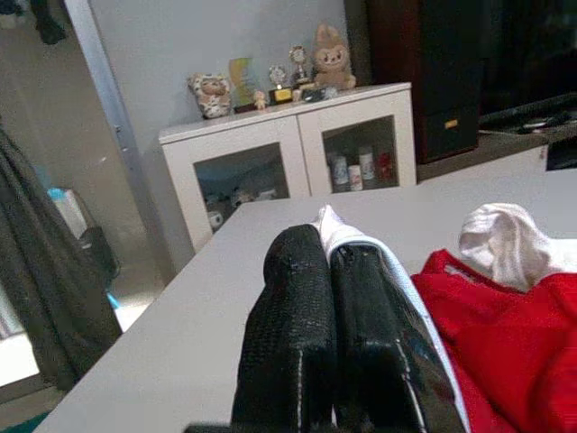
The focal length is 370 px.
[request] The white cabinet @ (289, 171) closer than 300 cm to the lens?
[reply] Yes.
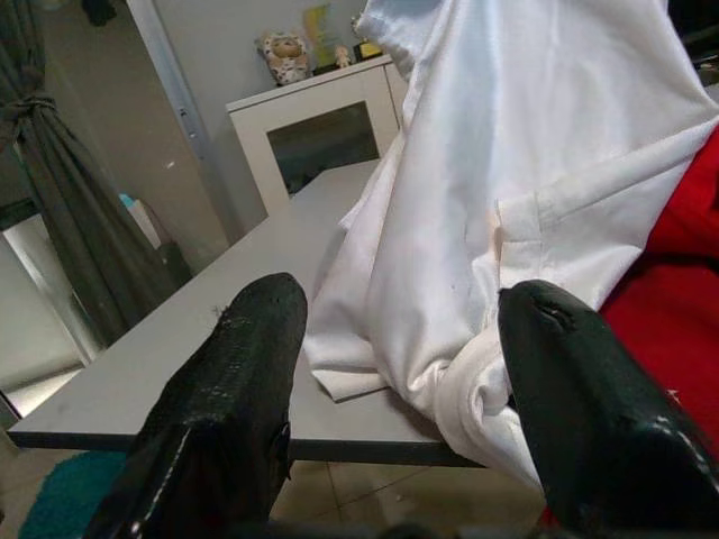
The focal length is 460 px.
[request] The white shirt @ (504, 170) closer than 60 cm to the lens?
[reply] Yes.
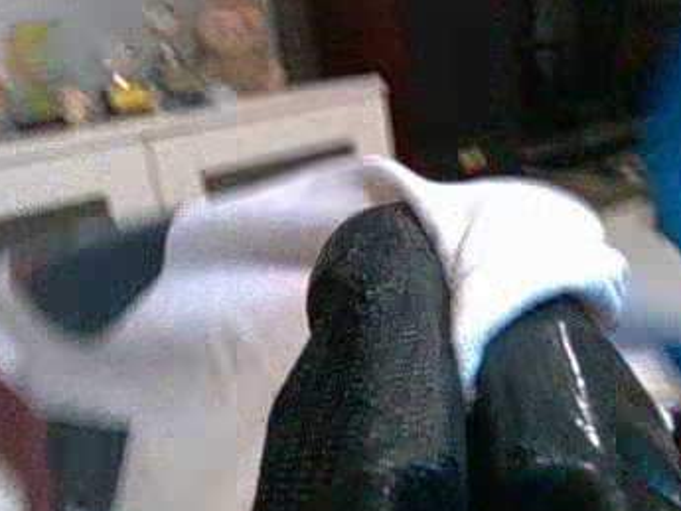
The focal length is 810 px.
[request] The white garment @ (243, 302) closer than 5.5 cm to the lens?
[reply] No.
